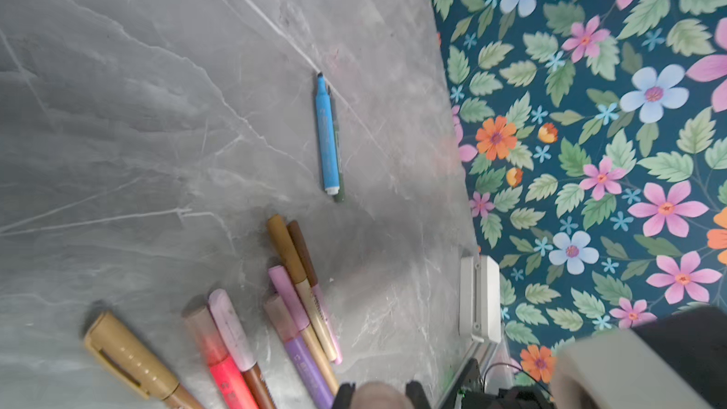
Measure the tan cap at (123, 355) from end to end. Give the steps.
Actual span ≈ 5.7 cm
Edges: (92, 324), (166, 398)
Span in the image = √((166 - 92)² + (398 - 324)²) = 105 px
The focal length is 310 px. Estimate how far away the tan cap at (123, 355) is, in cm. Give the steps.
Depth = focal length × actual span / span in the image = 310 × 5.7 / 105 = 16.8 cm
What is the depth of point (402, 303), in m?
0.418
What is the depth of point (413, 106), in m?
0.520
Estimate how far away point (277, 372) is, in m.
0.257
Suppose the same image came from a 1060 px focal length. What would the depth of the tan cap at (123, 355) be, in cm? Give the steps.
Depth = focal length × actual span / span in the image = 1060 × 5.7 / 105 = 57.5 cm
